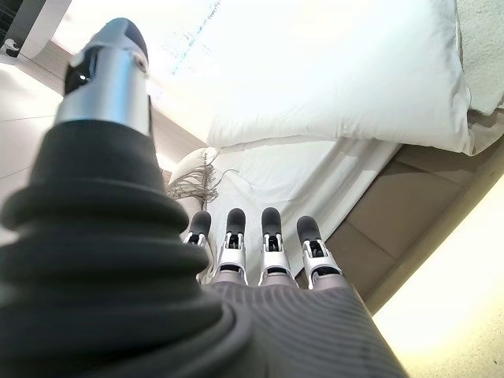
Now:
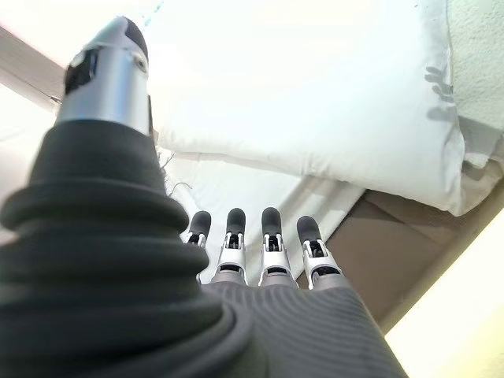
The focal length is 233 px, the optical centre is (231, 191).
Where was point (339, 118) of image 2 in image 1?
[365, 86]
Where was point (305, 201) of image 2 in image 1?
[340, 161]
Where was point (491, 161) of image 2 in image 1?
[499, 110]
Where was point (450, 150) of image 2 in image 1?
[458, 99]
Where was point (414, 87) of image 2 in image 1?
[426, 54]
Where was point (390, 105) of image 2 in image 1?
[407, 70]
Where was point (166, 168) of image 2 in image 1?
[214, 162]
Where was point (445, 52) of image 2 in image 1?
[450, 25]
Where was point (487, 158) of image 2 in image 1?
[494, 107]
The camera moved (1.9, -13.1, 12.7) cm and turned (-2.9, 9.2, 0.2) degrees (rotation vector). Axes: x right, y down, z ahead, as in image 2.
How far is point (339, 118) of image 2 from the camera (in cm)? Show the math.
Same point in image 1: (365, 86)
Lens distortion: small
Corrected for the turn = (365, 86) rotated by (2.9, -9.2, -0.2) degrees = (321, 80)
Shift in y = 80 - 118 = -38 px
Pixels from centre = 80 - 191 = -111 px
Depth = (focal length × move down - pixels from centre × move ahead) / shift = (233 × (-13.1) - (-111) × 12.7) / (-38) = (-3052.3 - (-1409.7)) / (-38) = -1642.6 / (-38) = 43.2 cm
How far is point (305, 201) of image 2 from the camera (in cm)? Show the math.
Same point in image 1: (340, 161)
Lens distortion: small
Corrected for the turn = (340, 161) rotated by (2.9, -9.2, -0.2) degrees = (298, 151)
Shift in y = 151 - 201 = -50 px
Pixels from centre = 151 - 191 = -40 px
Depth = (focal length × move down - pixels from centre × move ahead) / shift = (233 × (-13.1) - (-40) × 12.7) / (-50) = (-3052.3 - (-508)) / (-50) = -2544.3 / (-50) = 50.9 cm
